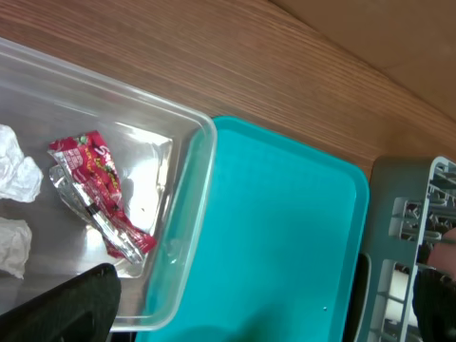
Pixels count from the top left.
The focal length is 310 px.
[request] What's the straight-line gap from fingertip to the red wrapper?
[reply] 26.2 cm.
[request] What's the straight-line gap from fingertip to the tissue seen at x=2, y=174?
[reply] 28.4 cm.
